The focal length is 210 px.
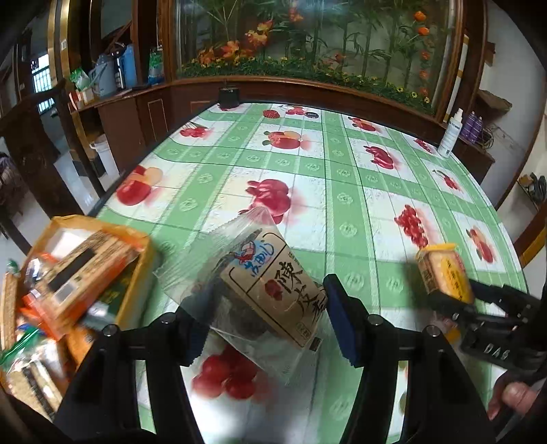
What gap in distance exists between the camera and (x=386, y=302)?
0.594 feet

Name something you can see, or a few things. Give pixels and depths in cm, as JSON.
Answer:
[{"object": "orange cardboard box", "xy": [102, 224], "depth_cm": 16.4}, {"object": "brown labelled snack", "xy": [274, 290], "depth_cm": 9.6}]

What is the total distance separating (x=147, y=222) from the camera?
23.1 centimetres

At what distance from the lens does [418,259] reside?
0.166 metres

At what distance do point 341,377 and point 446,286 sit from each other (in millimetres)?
121

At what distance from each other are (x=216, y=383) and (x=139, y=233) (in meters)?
0.146

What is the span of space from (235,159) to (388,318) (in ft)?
1.016

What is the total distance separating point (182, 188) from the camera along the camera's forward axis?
27.6 centimetres

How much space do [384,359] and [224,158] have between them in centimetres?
33.8

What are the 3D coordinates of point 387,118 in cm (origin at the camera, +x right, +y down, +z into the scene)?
(71.4, -65.6, 102.7)

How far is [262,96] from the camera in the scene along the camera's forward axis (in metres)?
1.062

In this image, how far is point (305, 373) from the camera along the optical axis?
138mm

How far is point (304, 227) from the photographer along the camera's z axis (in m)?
0.241

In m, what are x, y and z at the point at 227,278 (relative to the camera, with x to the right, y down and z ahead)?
(-0.018, 0.022, 0.086)

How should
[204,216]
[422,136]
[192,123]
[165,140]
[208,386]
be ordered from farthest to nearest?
[422,136] > [192,123] > [165,140] > [204,216] > [208,386]

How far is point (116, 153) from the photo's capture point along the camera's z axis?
1244mm

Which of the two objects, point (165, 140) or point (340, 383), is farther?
point (165, 140)

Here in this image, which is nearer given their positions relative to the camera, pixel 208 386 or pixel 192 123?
pixel 208 386
